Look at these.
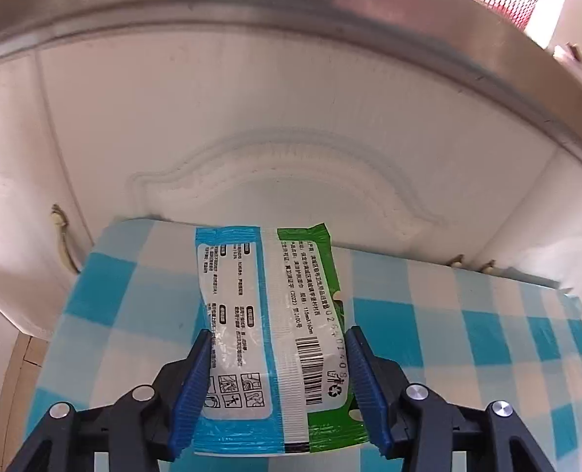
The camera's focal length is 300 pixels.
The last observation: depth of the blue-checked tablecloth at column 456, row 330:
9 inches
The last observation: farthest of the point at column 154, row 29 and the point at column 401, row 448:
the point at column 154, row 29
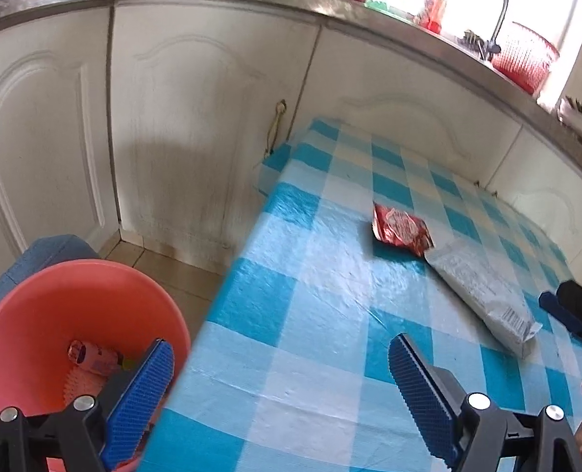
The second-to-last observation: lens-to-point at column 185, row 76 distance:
6 inches
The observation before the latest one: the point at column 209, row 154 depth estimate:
8 inches
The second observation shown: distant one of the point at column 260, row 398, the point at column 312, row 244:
the point at column 312, row 244
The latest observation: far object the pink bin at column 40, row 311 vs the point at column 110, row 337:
the point at column 110, row 337
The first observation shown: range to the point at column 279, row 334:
4 inches
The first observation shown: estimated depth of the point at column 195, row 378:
3 inches
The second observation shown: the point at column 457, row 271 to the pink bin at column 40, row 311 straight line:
17 inches
